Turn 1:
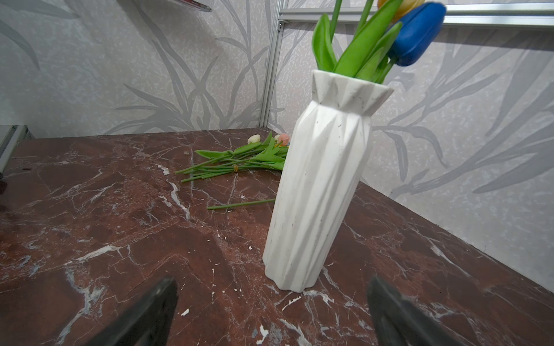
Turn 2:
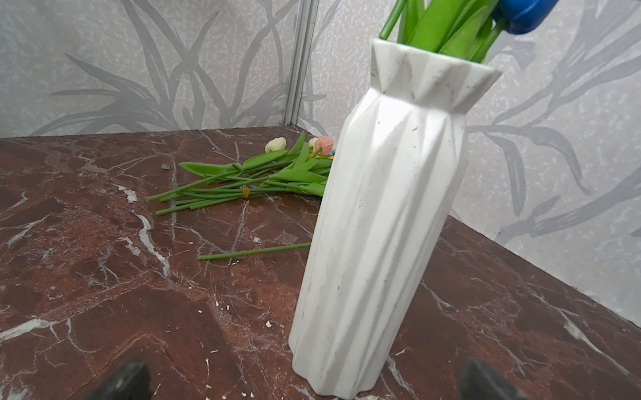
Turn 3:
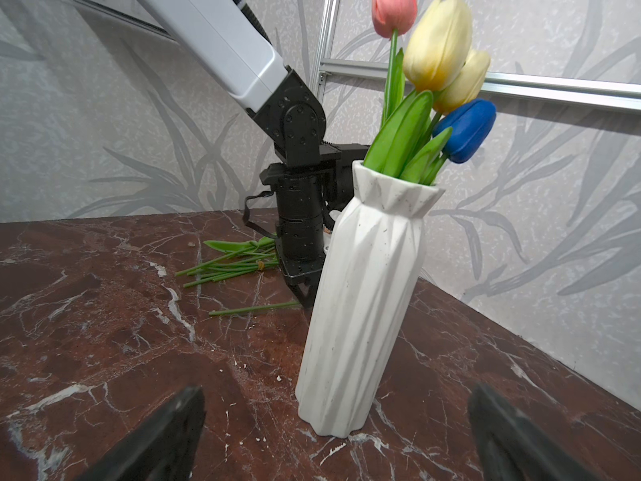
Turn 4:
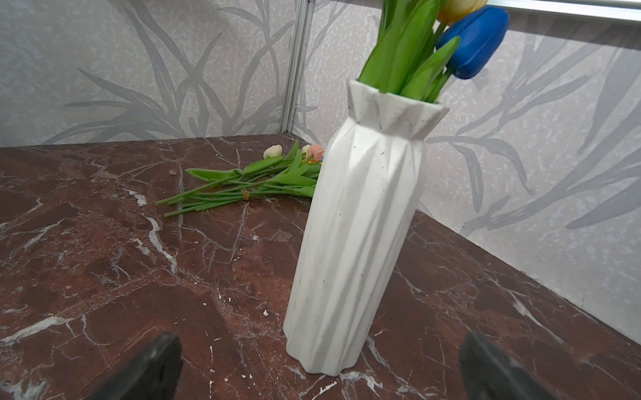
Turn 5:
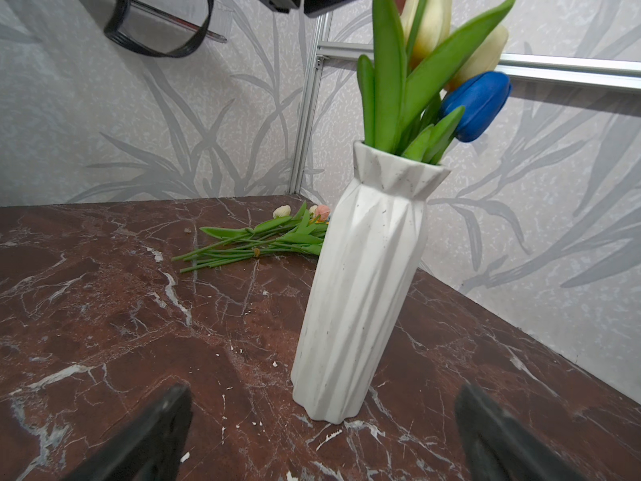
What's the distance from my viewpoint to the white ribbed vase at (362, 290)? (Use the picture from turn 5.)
8.0in
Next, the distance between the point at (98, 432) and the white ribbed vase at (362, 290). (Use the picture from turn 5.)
9.4in
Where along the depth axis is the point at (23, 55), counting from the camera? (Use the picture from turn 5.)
18.0in
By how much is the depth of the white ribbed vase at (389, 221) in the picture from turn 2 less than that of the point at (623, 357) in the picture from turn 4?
8.1in
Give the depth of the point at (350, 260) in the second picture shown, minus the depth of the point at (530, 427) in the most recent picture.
-4.5in
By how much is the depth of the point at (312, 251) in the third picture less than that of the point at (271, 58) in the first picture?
17.6in
